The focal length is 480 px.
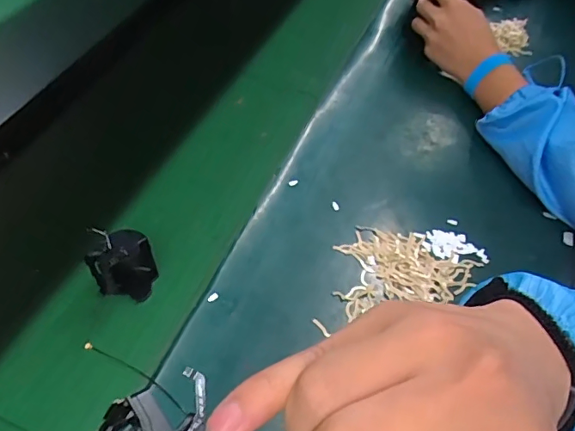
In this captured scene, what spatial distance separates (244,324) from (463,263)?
0.787 ft

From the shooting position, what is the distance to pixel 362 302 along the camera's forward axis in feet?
1.542

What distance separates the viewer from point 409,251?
0.509 meters

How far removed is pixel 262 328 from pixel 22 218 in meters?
0.403

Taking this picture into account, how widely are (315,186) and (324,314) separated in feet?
0.528

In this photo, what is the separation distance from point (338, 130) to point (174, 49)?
0.895 feet

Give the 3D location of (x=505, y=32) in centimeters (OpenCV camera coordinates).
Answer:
(33.6, -28.1, 73.9)

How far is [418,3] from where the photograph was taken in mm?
671

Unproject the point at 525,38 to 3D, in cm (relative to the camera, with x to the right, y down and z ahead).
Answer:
(36.4, -27.0, 73.3)

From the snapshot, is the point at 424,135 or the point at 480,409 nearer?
the point at 480,409

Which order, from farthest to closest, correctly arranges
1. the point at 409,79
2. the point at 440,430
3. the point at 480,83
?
the point at 409,79 > the point at 480,83 > the point at 440,430

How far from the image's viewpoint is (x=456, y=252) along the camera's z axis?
511mm

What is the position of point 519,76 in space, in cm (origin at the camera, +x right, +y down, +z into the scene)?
(30.7, -18.2, 63.2)

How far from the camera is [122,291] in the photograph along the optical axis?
473 mm

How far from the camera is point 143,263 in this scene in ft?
1.605

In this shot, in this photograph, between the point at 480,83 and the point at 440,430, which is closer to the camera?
the point at 440,430

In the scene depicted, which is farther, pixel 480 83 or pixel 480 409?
pixel 480 83

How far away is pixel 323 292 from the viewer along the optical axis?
482mm

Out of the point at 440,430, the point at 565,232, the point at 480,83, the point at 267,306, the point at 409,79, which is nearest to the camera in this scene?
the point at 440,430

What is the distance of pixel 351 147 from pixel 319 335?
0.839 ft

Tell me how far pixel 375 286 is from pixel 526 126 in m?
0.264

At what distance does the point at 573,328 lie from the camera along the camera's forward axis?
0.866 feet

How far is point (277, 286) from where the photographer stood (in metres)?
0.485
